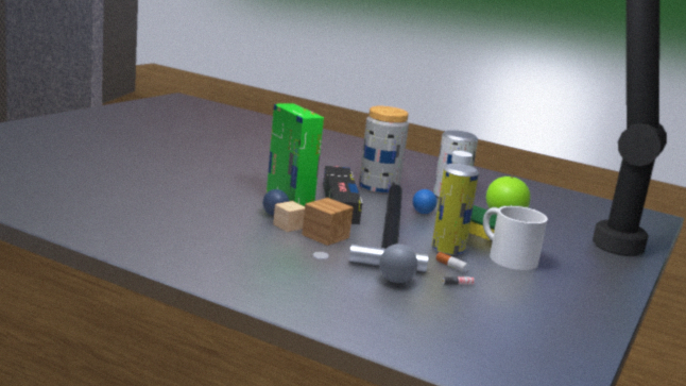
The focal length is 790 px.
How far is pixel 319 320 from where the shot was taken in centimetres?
95.5

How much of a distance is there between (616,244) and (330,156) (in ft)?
2.05

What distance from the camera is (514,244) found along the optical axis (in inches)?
45.91

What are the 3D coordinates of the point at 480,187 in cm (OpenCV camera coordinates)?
(27.4, -1.1, 156.1)

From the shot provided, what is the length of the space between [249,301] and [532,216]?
48.2 centimetres

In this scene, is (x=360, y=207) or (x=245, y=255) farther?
(x=360, y=207)

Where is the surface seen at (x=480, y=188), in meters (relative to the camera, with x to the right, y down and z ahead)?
(0.273, -0.008, 1.554)

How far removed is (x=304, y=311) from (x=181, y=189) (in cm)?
46.3

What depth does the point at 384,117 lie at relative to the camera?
1400mm

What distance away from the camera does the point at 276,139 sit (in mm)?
1315

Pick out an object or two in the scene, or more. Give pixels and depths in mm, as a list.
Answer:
- ball (424, 201): 1346 mm
- battery (451, 262): 1149 mm
- block (327, 221): 1173 mm
- can (455, 208): 1171 mm

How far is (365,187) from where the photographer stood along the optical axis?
1448 millimetres

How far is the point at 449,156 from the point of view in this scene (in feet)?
4.69

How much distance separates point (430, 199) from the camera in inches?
53.07

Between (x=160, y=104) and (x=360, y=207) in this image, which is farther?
(x=160, y=104)

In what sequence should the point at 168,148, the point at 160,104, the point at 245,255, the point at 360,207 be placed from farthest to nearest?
the point at 160,104 > the point at 168,148 > the point at 360,207 > the point at 245,255

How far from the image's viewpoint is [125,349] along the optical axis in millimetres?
2577

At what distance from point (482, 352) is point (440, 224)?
302 mm
